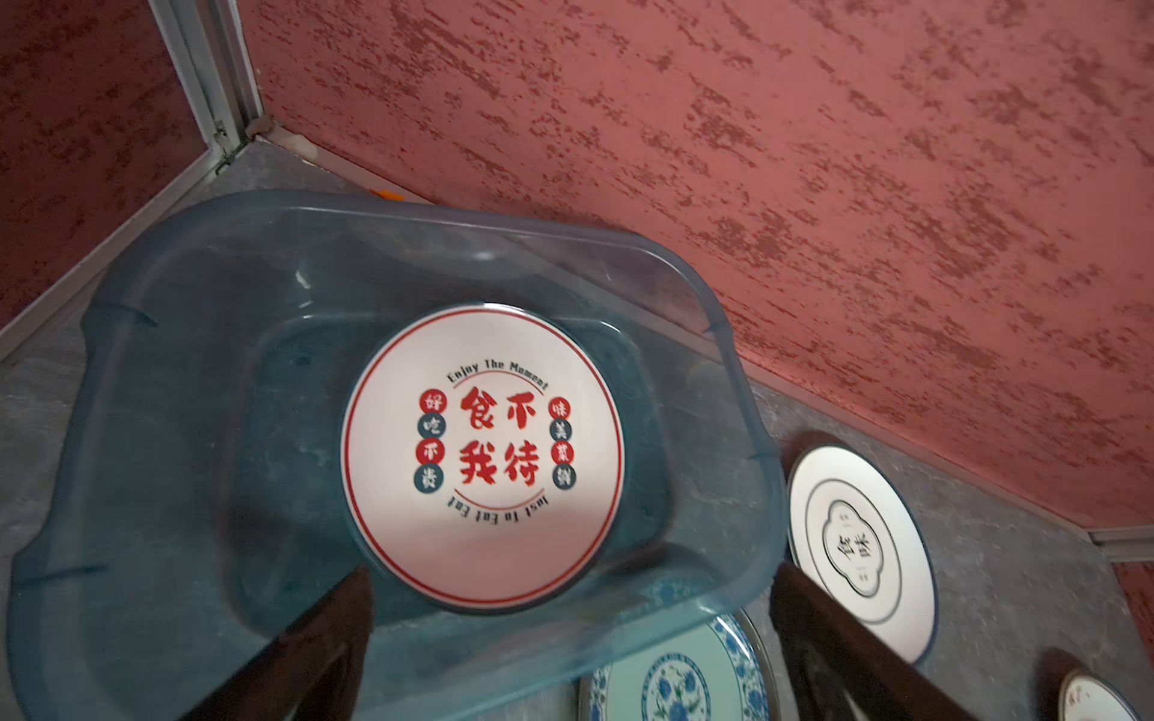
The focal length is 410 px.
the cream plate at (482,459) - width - 187 mm
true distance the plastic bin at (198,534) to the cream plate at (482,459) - 153 mm
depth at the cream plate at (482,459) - 279 mm
